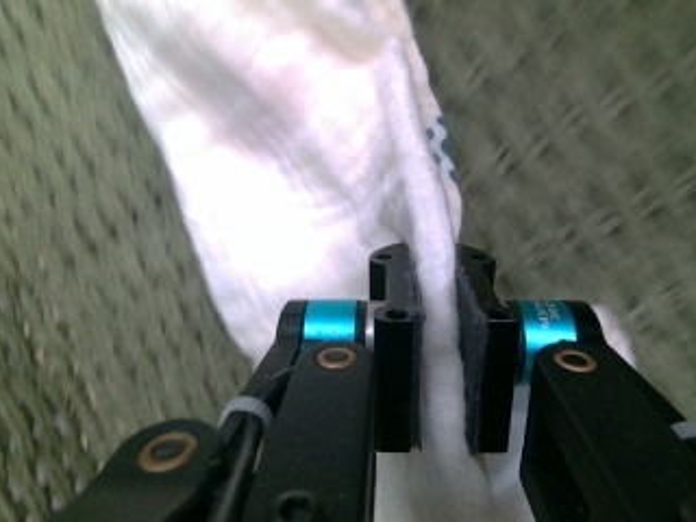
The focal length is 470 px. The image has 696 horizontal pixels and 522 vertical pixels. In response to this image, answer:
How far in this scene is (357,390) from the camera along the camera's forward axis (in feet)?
0.209

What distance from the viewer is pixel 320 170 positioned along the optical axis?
0.392 feet

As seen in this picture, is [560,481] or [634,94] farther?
[634,94]

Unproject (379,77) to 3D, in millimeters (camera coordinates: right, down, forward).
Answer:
(7, -42, 107)

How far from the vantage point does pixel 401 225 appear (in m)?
0.108

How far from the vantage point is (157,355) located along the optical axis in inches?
6.21

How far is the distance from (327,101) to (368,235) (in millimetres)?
34

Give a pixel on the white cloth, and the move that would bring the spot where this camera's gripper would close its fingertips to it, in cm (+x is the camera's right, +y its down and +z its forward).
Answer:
(303, 164), offset (-2.9, -3.2, 0.9)

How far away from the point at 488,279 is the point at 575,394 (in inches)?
1.22

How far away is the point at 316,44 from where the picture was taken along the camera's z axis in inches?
4.35

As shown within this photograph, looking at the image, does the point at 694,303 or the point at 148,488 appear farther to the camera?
the point at 694,303

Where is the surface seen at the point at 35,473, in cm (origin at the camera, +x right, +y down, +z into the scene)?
(-9.5, 6.5, 15.1)

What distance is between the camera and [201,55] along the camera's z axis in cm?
11.7

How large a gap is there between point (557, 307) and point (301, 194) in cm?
7.2

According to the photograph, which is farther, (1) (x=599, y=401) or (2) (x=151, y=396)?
(2) (x=151, y=396)

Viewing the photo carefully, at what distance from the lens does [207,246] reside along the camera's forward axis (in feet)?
0.436

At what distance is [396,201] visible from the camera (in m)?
0.107

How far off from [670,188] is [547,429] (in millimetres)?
79

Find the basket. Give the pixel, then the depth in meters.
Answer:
(18, 270), 0.170 meters
